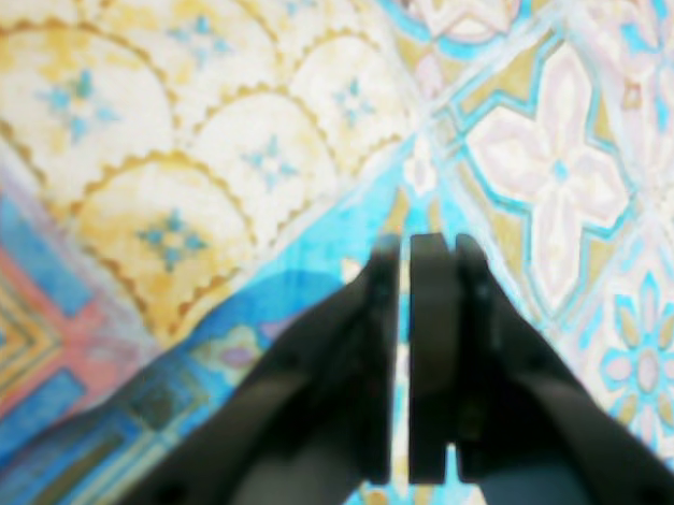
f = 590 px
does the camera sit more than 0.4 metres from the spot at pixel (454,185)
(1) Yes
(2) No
(2) No

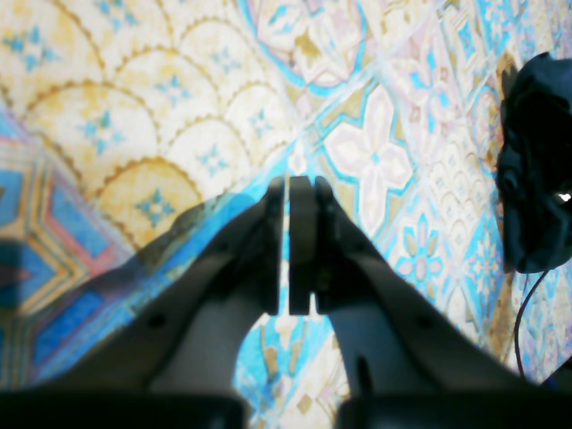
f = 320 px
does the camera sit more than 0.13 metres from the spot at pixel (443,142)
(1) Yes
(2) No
(1) Yes

